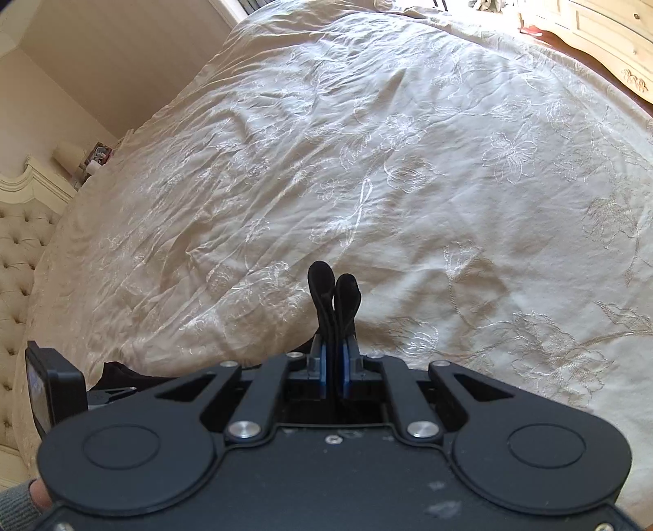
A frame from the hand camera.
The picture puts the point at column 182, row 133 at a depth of thirty-one inches.
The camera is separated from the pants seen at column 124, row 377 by fifteen inches.
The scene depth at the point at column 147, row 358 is sixteen inches.
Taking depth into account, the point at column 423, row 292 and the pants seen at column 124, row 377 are eighteen inches apart.
